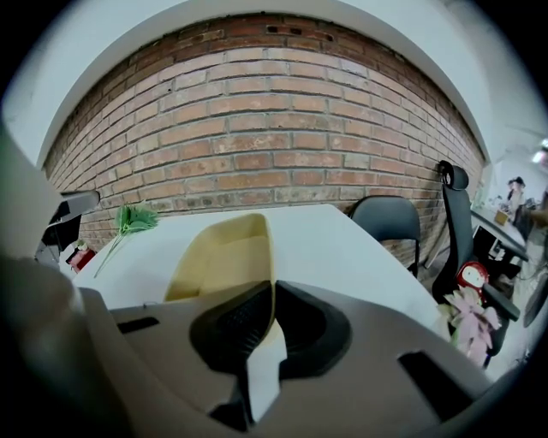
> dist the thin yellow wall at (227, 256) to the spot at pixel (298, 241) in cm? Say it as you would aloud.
fifteen centimetres
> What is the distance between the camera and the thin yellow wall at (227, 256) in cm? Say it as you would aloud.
seventeen centimetres
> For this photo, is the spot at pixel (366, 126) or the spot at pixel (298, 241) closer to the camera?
the spot at pixel (298, 241)
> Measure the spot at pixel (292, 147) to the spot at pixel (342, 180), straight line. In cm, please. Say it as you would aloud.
twenty-one centimetres
